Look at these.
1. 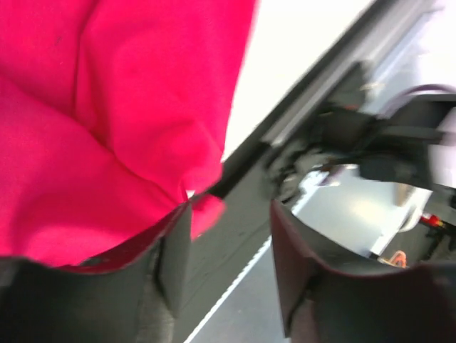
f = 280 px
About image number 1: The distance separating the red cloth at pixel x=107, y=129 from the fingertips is one hundred twelve millimetres.
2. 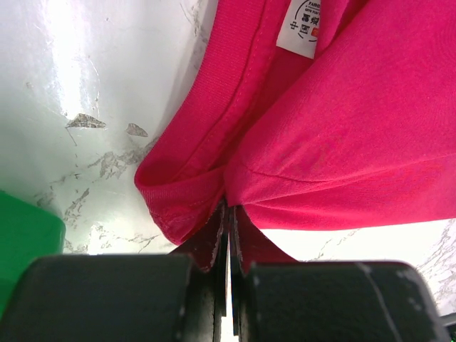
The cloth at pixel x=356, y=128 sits seventy-five millimetres from the gripper's fingertips.
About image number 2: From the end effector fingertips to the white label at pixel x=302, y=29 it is ninety millimetres.
